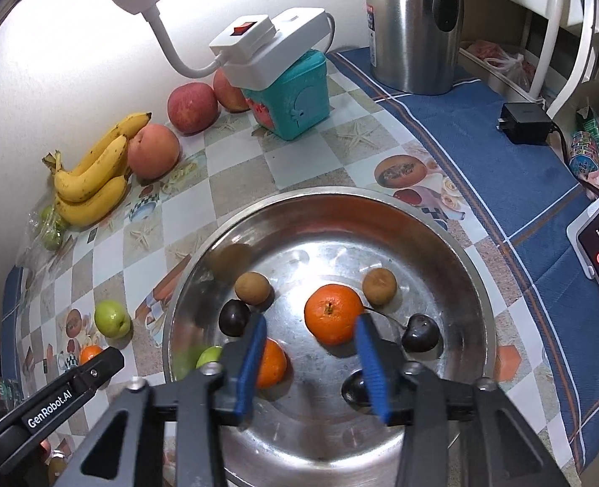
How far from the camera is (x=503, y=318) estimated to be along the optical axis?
15.0 centimetres

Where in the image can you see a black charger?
(524,123)

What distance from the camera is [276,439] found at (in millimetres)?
152

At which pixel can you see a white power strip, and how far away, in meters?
(268,45), 0.166 meters

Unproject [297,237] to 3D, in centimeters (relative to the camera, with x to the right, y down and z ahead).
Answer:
(-0.1, -0.5, 21.0)

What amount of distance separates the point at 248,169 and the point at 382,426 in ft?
0.874

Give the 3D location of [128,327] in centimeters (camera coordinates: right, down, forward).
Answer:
(-17.1, 8.0, 20.5)

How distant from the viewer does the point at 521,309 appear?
0.482 feet

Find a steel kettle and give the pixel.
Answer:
[413,29]

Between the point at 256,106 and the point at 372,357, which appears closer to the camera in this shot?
the point at 372,357

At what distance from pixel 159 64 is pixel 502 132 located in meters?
0.495

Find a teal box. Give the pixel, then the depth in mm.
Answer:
[296, 92], 219 mm

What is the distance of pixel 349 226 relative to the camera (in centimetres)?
20.0

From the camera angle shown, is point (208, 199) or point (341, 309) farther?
point (208, 199)

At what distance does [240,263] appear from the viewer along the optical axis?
208 mm

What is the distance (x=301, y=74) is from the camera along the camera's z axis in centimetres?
20.4

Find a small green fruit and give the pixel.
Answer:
(208, 357)

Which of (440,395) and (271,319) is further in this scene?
(271,319)

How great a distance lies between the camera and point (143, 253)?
24.9cm

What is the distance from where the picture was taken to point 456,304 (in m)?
0.152

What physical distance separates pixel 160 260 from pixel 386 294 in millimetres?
218

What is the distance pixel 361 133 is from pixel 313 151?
5.7 centimetres
